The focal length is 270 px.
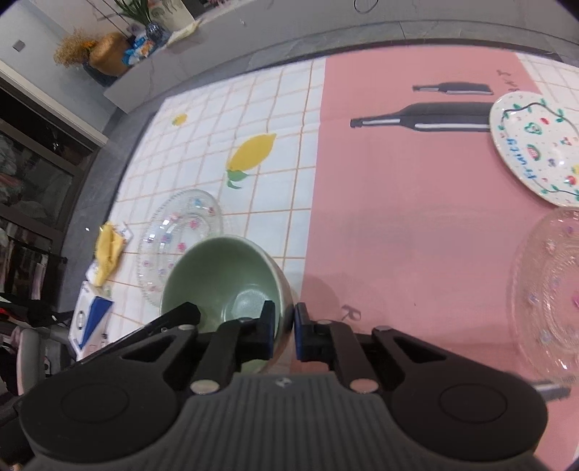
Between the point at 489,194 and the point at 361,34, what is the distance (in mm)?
1147

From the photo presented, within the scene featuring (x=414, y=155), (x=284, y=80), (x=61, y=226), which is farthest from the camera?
(x=61, y=226)

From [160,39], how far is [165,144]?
135.3 centimetres

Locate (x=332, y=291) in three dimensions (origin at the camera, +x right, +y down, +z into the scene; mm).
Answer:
(39, 39, 218)

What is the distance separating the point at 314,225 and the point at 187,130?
300 mm

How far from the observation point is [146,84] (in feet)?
4.674

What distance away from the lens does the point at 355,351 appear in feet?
0.243

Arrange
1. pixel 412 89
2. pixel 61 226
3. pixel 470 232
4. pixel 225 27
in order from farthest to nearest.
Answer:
1. pixel 61 226
2. pixel 225 27
3. pixel 412 89
4. pixel 470 232

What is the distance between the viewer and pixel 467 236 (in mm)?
182

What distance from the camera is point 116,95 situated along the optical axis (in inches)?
59.90

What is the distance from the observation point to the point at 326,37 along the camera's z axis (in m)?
0.981

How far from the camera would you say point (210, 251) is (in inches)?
6.80

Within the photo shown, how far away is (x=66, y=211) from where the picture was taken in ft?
5.202

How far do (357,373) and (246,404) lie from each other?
0.096 feet

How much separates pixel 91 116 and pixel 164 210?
210.1 centimetres

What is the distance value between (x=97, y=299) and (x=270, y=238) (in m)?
0.282

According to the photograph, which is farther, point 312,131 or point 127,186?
point 127,186

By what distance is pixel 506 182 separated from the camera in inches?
6.92

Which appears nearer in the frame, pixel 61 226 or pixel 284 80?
pixel 284 80

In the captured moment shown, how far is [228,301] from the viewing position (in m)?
0.188

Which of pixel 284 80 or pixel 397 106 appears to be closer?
pixel 397 106

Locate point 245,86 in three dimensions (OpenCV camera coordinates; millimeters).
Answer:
(-63, -252, 377)

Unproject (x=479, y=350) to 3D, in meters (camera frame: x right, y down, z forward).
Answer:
(0.144, 0.078, 0.152)
